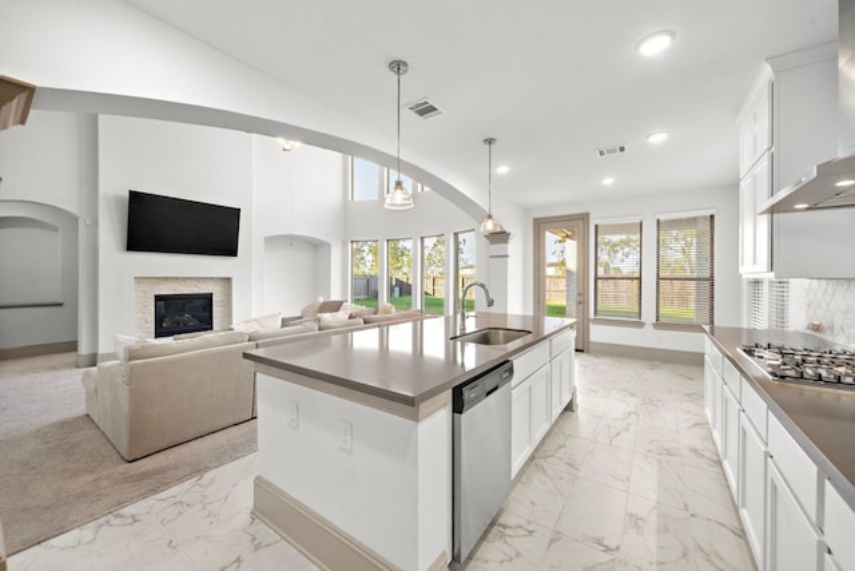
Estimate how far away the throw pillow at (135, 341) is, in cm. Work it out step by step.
Edge pixels: (114, 338), (154, 341)
True span ≈ 33.8 cm
Apparent span = √((154 - 114)² + (341 - 338)²) = 40 px
Focal length ≈ 340 px
Distance = focal length × true span / apparent span = 340 × 33.8 / 40 = 287.3 cm
